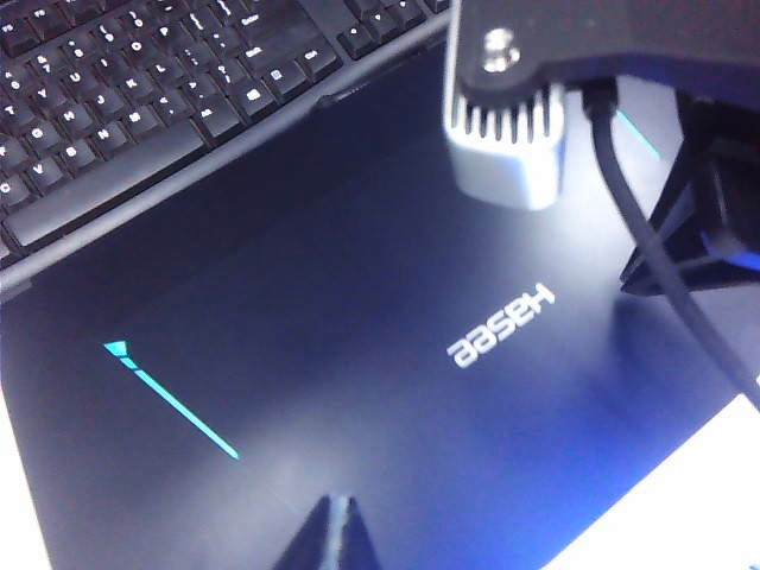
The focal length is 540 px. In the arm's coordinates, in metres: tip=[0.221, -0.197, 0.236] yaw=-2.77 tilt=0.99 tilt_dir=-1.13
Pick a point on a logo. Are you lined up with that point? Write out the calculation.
Logo: at (518, 311)
Where the gripper would land if lowered vertically: (396, 542)
Offset right in the image ≈ 0.057 m
Offset up in the image ≈ 0.098 m
Image right, in the arm's axes = (cos(yaw), sin(yaw)) = (cos(-2.77), sin(-2.77)) = (-0.932, -0.363)
Image up, in the arm's axes = (-sin(yaw), cos(yaw)) = (0.363, -0.932)
Move = offset right × image right + offset up × image up = 0.057 × (-0.932, -0.363) + 0.098 × (0.363, -0.932) = (-0.018, -0.112) m
Target = tip + move = (0.221, -0.197) + (-0.018, -0.112) = (0.203, -0.309) m
Distance to move = √((-0.018)² + (-0.112)²) = 0.113 m
Lined up (within 0.02 m)? 0.113 ≥ 0.02, so no
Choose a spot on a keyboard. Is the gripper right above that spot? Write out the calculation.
Keyboard: at (133, 97)
Where the gripper would land if lowered vertically: (396, 542)
Offset right in the image ≈ -0.151 m
Offset up in the image ≈ 0.225 m
Image right, in the arm's axes = (cos(yaw), sin(yaw)) = (cos(-2.77), sin(-2.77)) = (-0.932, -0.363)
Image up, in the arm's axes = (-sin(yaw), cos(yaw)) = (0.363, -0.932)
Move = offset right × image right + offset up × image up = -0.151 × (-0.932, -0.363) + 0.225 × (0.363, -0.932) = (0.222, -0.155) m
Target = tip + move = (0.221, -0.197) + (0.222, -0.155) = (0.443, -0.352) m
Distance to move = √(0.222² + (-0.155)²) = 0.271 m
Lined up (within 0.02 m)? 0.271 ≥ 0.02, so no
